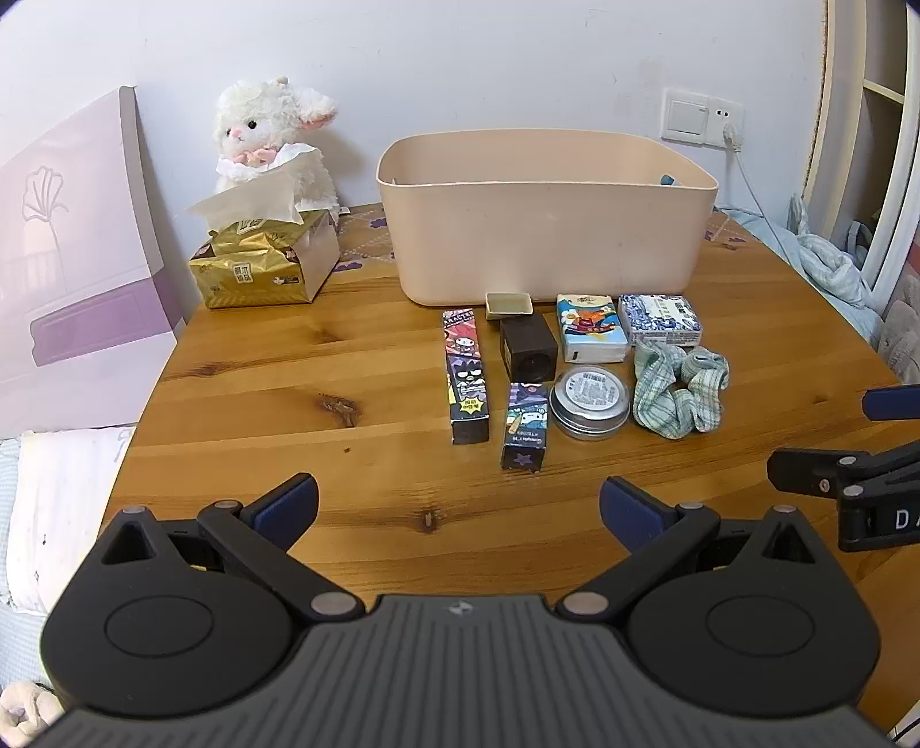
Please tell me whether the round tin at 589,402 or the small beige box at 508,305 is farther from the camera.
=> The small beige box.
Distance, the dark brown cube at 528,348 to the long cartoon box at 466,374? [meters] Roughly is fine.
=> 0.05 meters.
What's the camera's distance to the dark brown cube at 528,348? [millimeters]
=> 283 millimeters.
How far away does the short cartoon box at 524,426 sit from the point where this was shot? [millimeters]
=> 245 millimeters.
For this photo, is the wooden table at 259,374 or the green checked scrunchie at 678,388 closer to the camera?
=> The green checked scrunchie.
